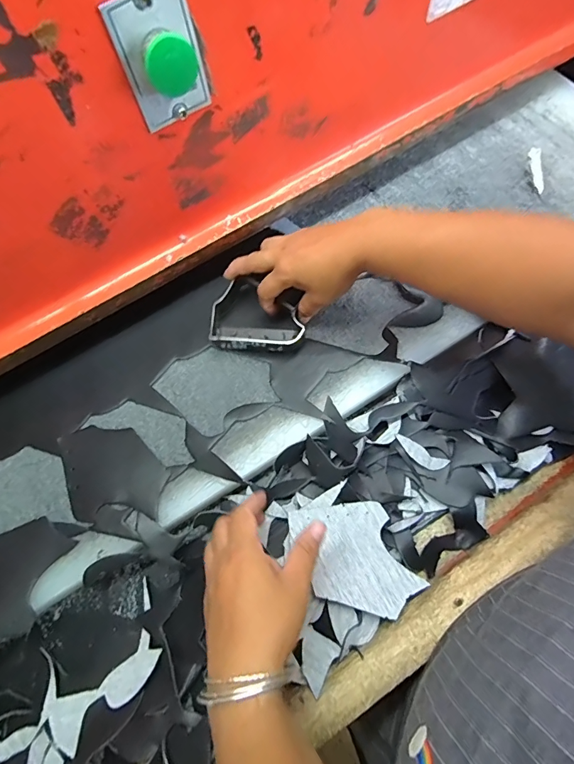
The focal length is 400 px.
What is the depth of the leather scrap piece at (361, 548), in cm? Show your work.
Edge pixels: (321, 495), (395, 620)
Real size ≈ 14.5 cm
Size in the image = √((395 - 321)² + (620 - 495)²) = 145 px
Depth = focal length · real size / size in the image = 400 · 14.5 / 145 = 40.0 cm
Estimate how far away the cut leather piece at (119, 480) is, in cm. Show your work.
Edge pixels: (64, 474), (166, 474)
Real size ≈ 11.2 cm
Size in the image = 166 - 64 = 102 px
Depth = focal length · real size / size in the image = 400 · 11.2 / 102 = 43.9 cm
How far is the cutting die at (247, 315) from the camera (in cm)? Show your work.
Edge pixels: (209, 327), (305, 327)
Real size ≈ 11.3 cm
Size in the image = 305 - 209 = 96 px
Depth = focal length · real size / size in the image = 400 · 11.3 / 96 = 47.1 cm
